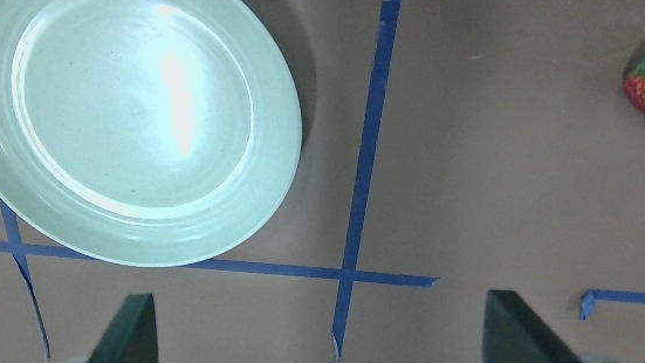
Side of the plate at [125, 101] with respect to the end effector: left or right?
Horizontally, the plate is offset from the gripper to the left.

how far is the plate in front of gripper along the direction its pointing
Answer in centimeters. Roughly is fine.
To be level with the plate, the gripper must still advance 17 centimetres.

